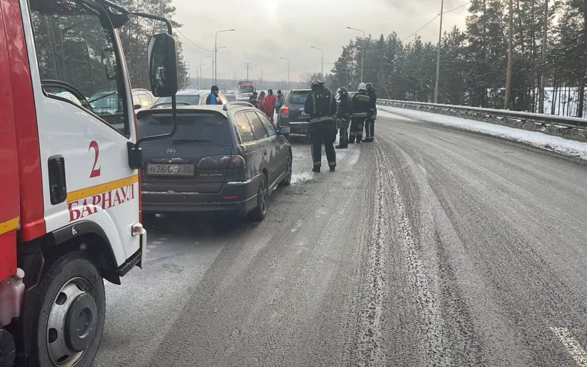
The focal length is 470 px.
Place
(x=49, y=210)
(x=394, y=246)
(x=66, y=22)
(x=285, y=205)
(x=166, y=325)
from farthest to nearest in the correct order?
(x=285, y=205), (x=394, y=246), (x=166, y=325), (x=66, y=22), (x=49, y=210)

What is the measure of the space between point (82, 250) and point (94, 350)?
0.65m

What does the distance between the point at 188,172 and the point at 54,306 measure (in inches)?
129

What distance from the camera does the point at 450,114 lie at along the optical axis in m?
28.9

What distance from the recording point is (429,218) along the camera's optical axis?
6.52m

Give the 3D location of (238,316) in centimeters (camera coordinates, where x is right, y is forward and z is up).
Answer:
(-44, 370, -105)

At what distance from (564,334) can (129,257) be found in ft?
10.5

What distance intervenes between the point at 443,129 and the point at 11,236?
67.1ft

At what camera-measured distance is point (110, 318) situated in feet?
12.0

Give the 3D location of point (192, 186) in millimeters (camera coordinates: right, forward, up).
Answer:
(-1228, 5699, -34)

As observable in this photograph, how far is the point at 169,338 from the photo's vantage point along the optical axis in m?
3.35

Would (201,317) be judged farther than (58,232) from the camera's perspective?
Yes

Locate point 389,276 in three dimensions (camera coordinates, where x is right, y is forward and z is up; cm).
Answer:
(92, 451, -90)

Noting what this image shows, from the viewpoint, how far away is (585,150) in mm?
12961

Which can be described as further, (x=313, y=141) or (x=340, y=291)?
(x=313, y=141)

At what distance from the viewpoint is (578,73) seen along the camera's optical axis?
29328mm

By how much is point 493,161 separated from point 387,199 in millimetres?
5146

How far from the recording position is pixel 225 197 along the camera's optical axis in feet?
18.7

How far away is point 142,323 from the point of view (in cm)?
358

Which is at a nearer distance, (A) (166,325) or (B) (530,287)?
(A) (166,325)

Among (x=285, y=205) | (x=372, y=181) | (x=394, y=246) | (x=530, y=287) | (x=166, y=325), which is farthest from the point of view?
(x=372, y=181)

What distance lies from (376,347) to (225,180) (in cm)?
308

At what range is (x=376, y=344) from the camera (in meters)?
3.26
